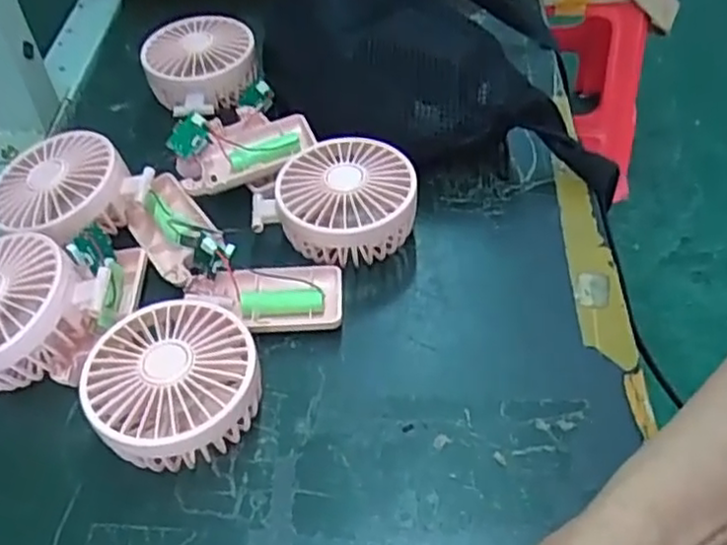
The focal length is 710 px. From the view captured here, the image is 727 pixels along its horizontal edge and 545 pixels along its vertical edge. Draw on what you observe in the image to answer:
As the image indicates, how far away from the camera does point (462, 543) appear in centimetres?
33.0

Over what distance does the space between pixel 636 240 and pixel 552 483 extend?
1362 mm

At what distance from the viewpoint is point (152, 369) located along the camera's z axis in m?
0.351

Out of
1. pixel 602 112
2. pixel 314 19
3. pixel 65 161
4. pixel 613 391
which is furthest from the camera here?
pixel 602 112

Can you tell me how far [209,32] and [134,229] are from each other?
0.627 feet

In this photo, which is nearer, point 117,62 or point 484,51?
point 484,51

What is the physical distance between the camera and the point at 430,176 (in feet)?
1.630

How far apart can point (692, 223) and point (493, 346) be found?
4.369 ft

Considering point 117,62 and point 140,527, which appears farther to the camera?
point 117,62

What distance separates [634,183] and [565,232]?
1.306 m

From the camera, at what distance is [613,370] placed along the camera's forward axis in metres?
0.388

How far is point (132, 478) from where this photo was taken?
0.357 meters

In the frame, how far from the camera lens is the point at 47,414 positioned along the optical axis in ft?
1.274

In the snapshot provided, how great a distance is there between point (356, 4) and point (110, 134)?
0.727ft

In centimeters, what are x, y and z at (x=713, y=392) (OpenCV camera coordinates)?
(15.4, 5.3, 31.1)

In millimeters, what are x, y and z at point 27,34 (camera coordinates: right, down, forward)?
(-243, -172, 515)

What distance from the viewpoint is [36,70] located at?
53.0cm

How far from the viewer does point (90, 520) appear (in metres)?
0.347

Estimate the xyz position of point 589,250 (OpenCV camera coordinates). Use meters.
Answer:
(0.142, -0.013, 0.448)

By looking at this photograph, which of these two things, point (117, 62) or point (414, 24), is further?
point (117, 62)

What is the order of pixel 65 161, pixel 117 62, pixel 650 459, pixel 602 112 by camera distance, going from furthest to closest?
pixel 602 112, pixel 117 62, pixel 65 161, pixel 650 459

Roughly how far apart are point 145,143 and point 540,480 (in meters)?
0.390

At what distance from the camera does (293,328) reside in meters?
0.411
